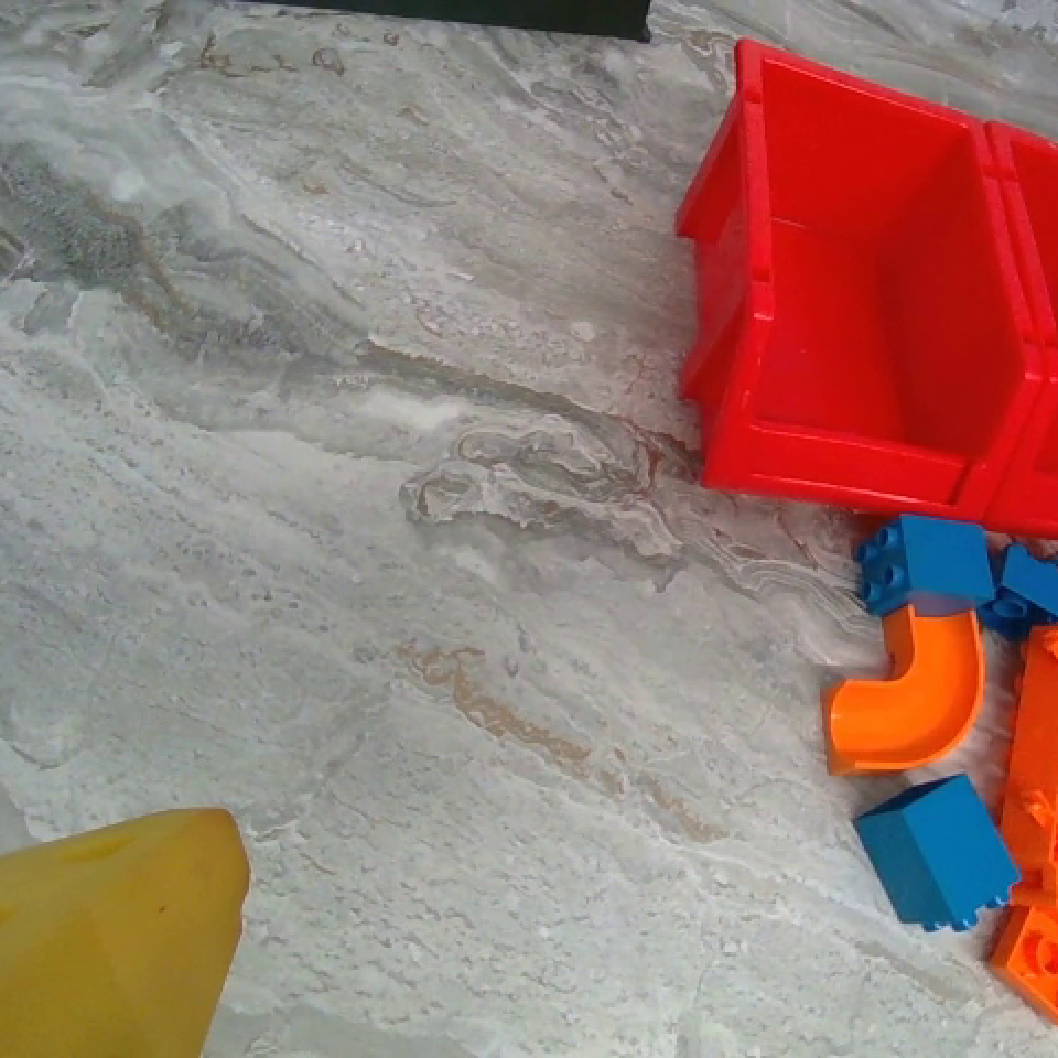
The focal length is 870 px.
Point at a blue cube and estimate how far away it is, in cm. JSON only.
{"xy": [937, 849], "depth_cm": 28.3}
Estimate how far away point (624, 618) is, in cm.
31.4
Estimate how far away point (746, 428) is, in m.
0.308
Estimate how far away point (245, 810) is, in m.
0.250
